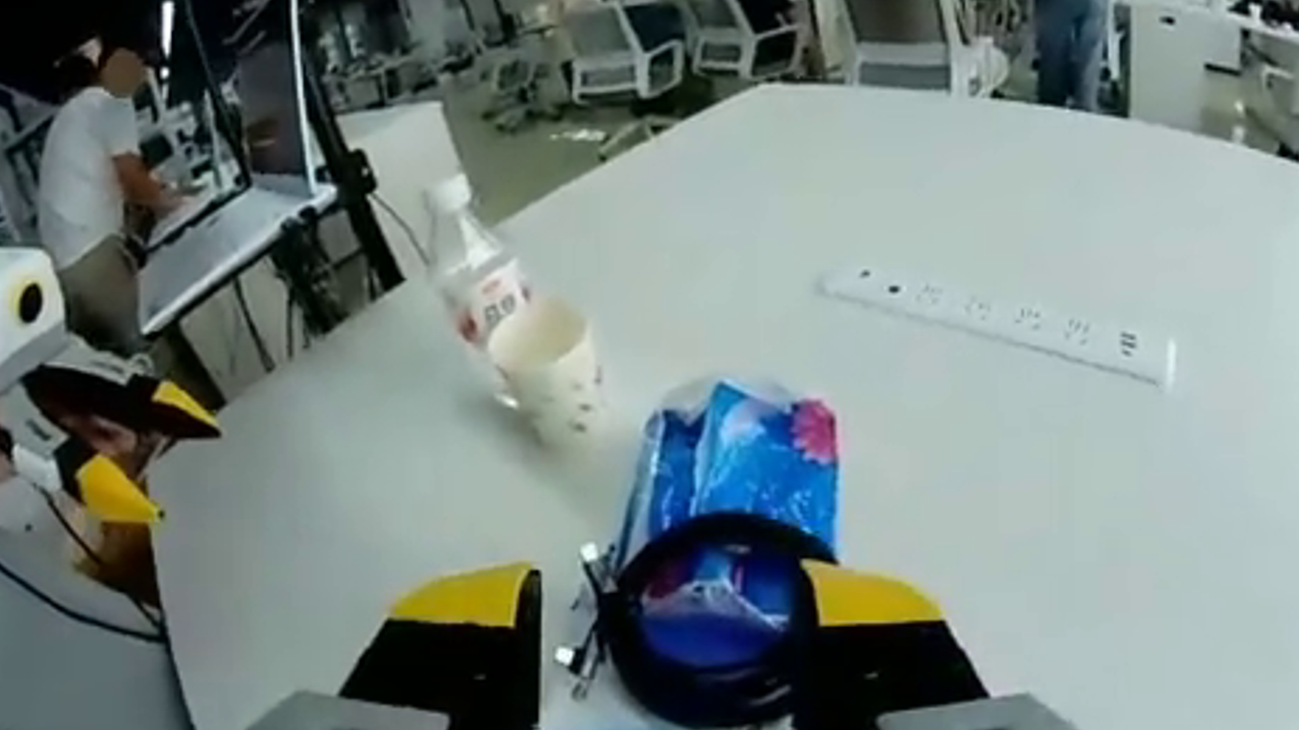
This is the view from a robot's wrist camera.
A hand reaching in from which edge of the photo is more likely to knock the white power strip, right or left? right
Gust hitting the white power strip on its centre-facing side: would it move right or left in the photo? right
